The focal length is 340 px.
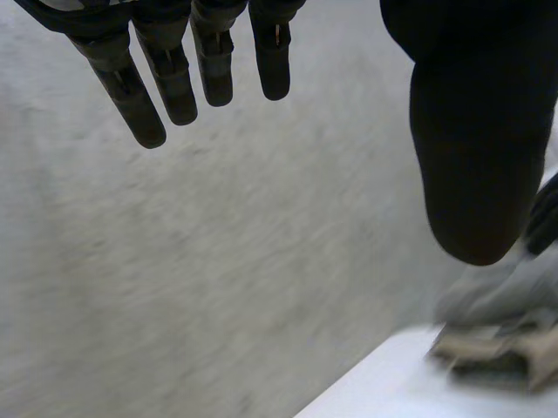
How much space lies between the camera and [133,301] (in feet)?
1.869

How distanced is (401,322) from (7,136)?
3.043 feet

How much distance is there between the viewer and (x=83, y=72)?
66.0 cm

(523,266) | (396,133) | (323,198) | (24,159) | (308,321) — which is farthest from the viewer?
(396,133)

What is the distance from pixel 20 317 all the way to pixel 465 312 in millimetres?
655

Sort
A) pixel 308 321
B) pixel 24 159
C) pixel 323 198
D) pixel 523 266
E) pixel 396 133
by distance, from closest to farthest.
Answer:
1. pixel 523 266
2. pixel 24 159
3. pixel 308 321
4. pixel 323 198
5. pixel 396 133

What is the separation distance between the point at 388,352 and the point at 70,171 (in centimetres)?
72.6

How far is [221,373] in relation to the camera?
1.982ft

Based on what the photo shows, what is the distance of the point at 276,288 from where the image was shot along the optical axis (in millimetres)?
723

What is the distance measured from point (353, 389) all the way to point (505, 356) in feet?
0.960

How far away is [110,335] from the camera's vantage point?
1.753ft

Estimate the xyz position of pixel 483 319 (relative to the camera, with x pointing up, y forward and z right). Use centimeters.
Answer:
(-15.8, 50.0, 30.0)

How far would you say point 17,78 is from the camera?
591 millimetres

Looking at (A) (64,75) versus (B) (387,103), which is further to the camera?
(B) (387,103)

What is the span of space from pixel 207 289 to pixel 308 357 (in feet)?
0.847

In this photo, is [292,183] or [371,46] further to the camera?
[371,46]

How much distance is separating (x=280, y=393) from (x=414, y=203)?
0.729 meters

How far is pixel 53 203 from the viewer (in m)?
0.556

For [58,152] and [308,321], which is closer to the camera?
[58,152]

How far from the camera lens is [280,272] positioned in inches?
29.27

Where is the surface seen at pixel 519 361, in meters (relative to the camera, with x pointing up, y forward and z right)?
(-0.197, 0.445, 0.314)

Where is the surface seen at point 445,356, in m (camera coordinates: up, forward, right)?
(-0.227, 0.532, 0.260)

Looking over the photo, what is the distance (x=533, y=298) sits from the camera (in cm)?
43.5
